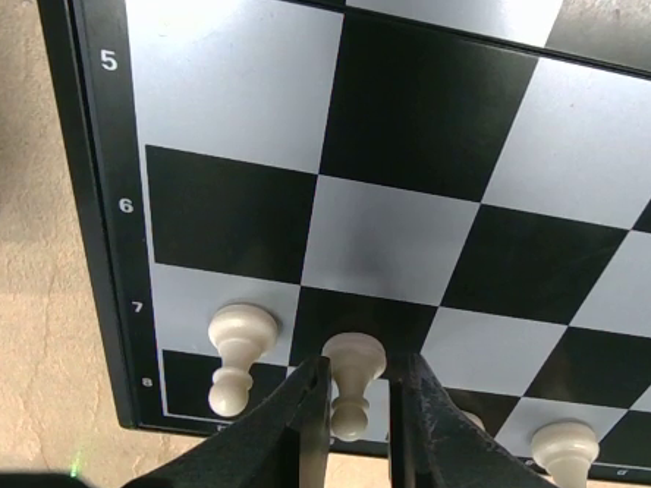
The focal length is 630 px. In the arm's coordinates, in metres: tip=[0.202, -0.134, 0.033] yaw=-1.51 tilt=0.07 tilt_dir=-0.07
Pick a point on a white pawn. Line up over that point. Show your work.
White pawn: at (354, 361)
Going straight down, the gripper lands at: (369, 367)
Error right in the picture: about -0.004 m
Error up in the picture: about 0.001 m
Picture right, in the arm's axes = (cos(yaw), sin(yaw)) = (cos(-1.51), sin(-1.51)) = (0.061, -0.998)
Picture up, in the arm's axes = (-sin(yaw), cos(yaw)) = (0.998, 0.061)
Move = error right * picture right + error up * picture up = -0.004 * (0.061, -0.998) + 0.001 * (0.998, 0.061) = (0.001, 0.004) m
Target = tip + move = (0.202, -0.134) + (0.001, 0.004) = (0.203, -0.130) m
Length of the move = sqrt(0.001^2 + 0.004^2) = 0.004 m
Lined up before moving (within 0.02 m)? 0.004 < 0.02, so yes
